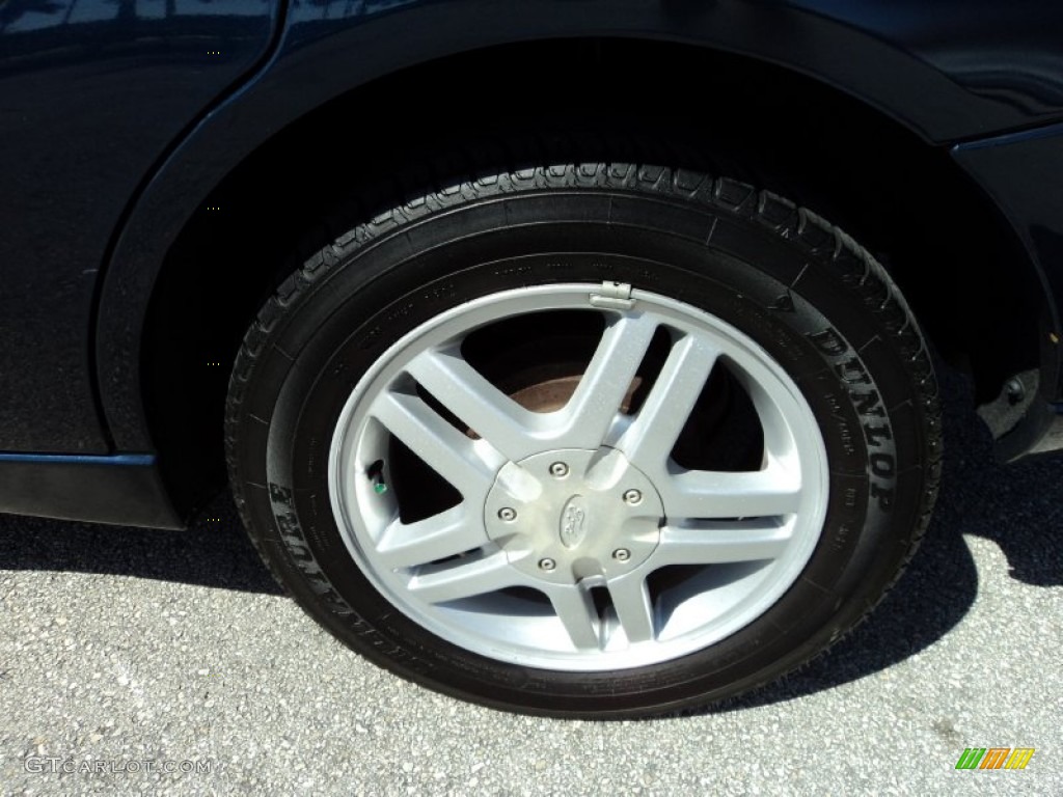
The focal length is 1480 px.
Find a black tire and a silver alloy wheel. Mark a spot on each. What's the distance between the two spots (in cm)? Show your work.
Black tire: pixel (647, 254), depth ≈ 116.6 cm
Silver alloy wheel: pixel (579, 492), depth ≈ 126.8 cm
Difference in the image plane ≈ 20.1 cm
Depth difference = 126.8 - 116.6 = 10.2 cm
Straight-line distance = √(difference in the image plane² + depth difference²) = √(20.1² + 10.2²) = 22.5 cm
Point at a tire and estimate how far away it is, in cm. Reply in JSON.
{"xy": [588, 440], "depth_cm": 124.1}
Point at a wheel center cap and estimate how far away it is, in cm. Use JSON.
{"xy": [573, 516], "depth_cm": 128.1}
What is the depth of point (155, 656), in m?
1.463
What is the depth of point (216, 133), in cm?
111.9
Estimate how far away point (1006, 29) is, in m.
1.075
